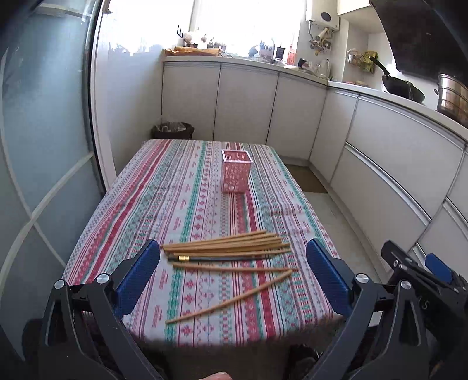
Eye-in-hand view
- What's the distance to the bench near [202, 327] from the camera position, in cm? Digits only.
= 20.7
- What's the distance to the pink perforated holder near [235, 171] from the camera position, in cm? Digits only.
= 47.1
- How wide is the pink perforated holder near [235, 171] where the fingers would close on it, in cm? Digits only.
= 7.2
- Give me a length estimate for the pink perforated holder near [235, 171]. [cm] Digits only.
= 12.7
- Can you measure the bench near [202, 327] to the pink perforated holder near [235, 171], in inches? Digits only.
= 14.5
